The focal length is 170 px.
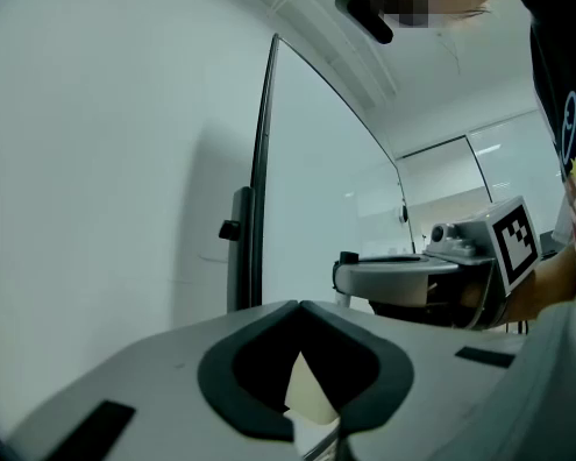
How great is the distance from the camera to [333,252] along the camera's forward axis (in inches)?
13.70

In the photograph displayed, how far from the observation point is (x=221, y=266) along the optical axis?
47.6cm

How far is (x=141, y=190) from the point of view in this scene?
1.184ft

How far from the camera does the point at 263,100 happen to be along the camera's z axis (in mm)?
279

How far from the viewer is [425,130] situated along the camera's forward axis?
5.273ft

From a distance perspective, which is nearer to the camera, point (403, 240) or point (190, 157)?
point (190, 157)

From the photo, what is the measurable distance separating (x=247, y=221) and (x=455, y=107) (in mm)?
2798

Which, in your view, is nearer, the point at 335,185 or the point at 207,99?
the point at 335,185

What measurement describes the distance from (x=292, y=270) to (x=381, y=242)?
1.394 ft

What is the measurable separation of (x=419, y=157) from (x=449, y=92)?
1.00 m

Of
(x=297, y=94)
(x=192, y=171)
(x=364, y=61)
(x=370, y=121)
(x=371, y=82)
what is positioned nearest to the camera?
(x=297, y=94)

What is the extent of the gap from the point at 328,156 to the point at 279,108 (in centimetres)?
16.5

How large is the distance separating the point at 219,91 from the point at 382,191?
781mm

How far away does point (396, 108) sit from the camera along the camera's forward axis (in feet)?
5.97

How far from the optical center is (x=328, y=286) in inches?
12.59

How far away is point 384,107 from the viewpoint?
1929mm

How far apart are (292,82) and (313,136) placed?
15.9cm

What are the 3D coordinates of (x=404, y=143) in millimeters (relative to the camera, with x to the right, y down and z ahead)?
(1500, -1111, 1820)

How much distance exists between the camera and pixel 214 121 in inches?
20.52

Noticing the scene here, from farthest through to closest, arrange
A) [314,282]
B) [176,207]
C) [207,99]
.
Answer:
[207,99]
[176,207]
[314,282]

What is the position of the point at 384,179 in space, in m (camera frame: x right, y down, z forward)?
(0.463, -0.240, 0.746)

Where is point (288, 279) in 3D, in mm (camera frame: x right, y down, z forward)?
(-1, 73, 257)

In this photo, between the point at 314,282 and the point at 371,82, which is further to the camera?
the point at 371,82
